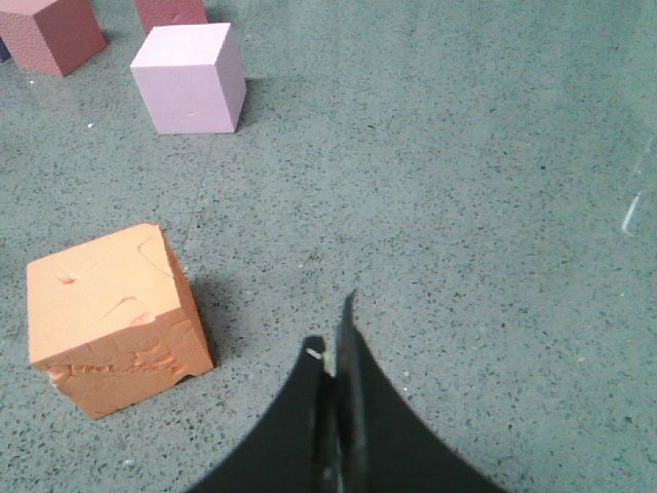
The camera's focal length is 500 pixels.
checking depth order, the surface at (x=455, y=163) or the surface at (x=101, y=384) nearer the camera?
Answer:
surface at (x=101, y=384)
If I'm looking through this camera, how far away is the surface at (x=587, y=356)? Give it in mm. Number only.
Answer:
253
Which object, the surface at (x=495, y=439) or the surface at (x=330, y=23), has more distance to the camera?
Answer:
surface at (x=330, y=23)
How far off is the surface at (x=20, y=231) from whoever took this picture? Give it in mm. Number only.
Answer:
346
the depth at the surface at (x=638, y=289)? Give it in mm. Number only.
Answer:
276
